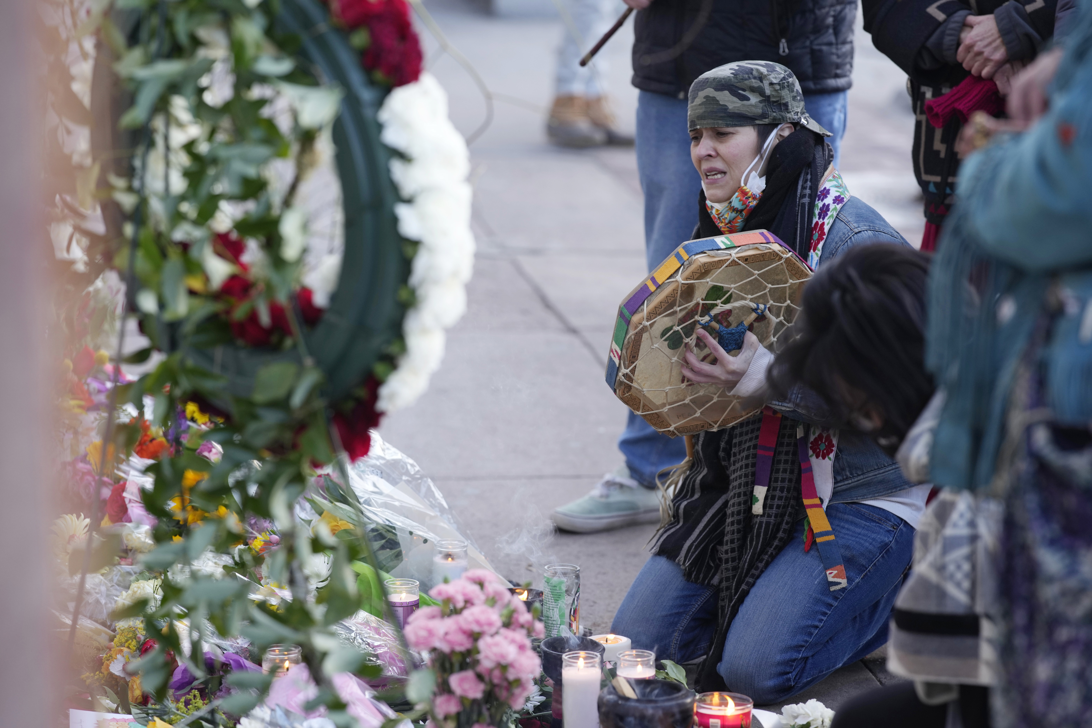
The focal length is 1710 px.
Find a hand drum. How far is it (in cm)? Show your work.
Pixel: (679, 313)
Endpoints: (631, 407), (775, 237)
Span in the image = sqrt((775 - 631)^2 + (407 - 237)^2) = 223 px
Real span: about 38.6 cm
Depth = focal length * real span / span in the image = 1710 * 38.6 / 223 = 296.0 cm
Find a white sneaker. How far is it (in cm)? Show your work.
Pixel: (609, 505)
Endpoints: (554, 520), (659, 493)
Span in the image = sqrt((659 - 554)^2 + (520 - 493)^2) = 108 px
Real span: about 23.9 cm
Depth = focal length * real span / span in the image = 1710 * 23.9 / 108 = 378.4 cm
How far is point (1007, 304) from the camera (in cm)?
210.5
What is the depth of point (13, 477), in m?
1.922
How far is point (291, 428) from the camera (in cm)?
225.8
